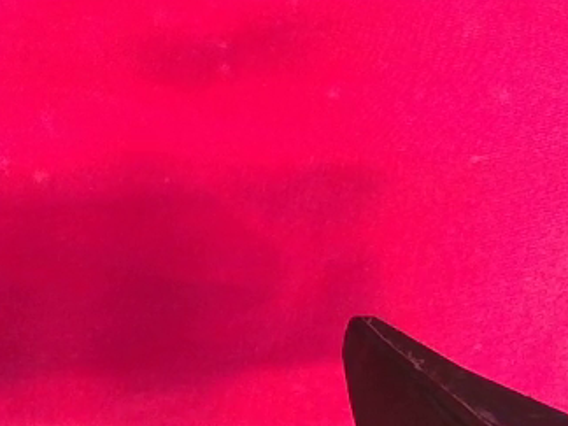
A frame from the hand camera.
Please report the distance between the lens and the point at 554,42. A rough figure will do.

17 centimetres

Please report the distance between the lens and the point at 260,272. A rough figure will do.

16 centimetres

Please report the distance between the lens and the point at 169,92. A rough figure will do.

14 centimetres

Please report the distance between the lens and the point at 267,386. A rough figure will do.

17 centimetres

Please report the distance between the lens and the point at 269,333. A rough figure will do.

17 centimetres

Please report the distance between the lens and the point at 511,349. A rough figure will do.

19 centimetres

